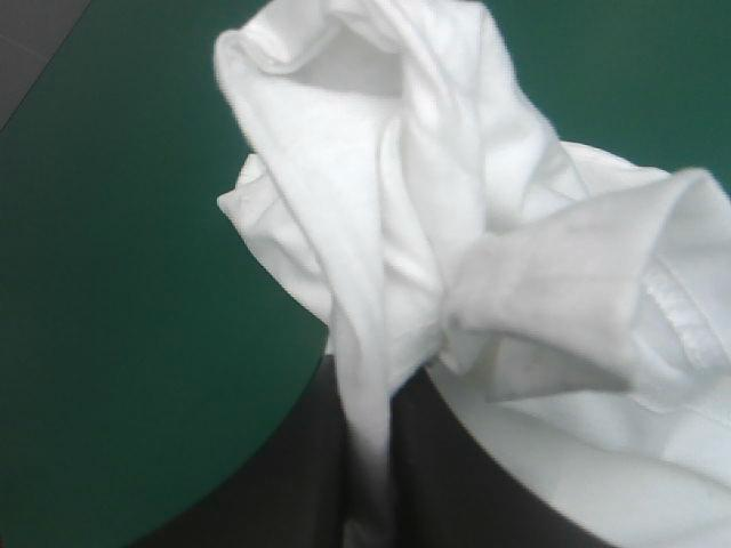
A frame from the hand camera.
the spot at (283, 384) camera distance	12.1 inches.
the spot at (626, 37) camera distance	10.4 inches.
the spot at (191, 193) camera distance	15.2 inches.
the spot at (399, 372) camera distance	4.1 inches.
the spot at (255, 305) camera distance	13.1 inches.
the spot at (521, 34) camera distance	11.6 inches.
